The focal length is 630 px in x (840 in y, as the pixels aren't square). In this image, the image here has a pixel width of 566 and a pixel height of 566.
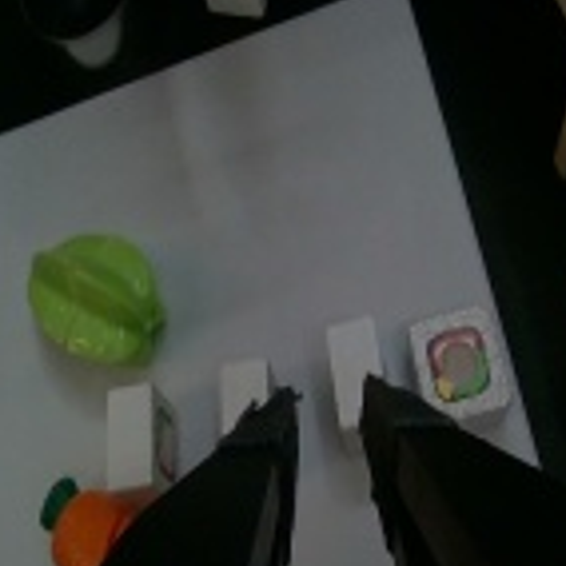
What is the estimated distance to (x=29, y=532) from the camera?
30.3 centimetres

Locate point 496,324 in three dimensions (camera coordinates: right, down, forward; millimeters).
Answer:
(101, 15, 294)

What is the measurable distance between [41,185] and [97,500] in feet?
0.543

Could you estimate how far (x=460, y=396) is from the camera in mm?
263

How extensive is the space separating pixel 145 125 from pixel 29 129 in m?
0.076

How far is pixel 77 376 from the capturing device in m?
0.327

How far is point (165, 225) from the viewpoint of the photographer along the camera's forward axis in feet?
1.143

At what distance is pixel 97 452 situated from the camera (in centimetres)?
31.0

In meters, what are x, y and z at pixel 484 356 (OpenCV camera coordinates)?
(0.087, 0.024, 0.268)

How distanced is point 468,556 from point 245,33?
34.1 centimetres

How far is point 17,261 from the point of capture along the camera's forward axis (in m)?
0.359

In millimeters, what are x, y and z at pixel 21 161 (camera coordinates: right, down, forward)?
(-157, -54, 384)

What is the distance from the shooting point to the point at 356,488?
0.922 feet

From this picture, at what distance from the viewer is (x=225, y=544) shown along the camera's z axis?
0.084 metres

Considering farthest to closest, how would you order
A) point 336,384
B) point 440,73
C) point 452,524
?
point 440,73 > point 336,384 > point 452,524

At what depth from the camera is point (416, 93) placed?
1.146 feet

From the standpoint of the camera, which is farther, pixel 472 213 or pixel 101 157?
pixel 101 157

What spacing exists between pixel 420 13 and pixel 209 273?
0.554 feet

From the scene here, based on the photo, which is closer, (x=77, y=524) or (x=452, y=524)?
(x=452, y=524)

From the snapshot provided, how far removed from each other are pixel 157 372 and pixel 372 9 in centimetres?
20.2

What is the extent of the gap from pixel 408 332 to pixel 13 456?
0.672 ft

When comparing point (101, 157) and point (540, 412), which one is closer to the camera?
point (540, 412)

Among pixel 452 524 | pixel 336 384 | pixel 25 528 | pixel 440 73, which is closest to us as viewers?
pixel 452 524
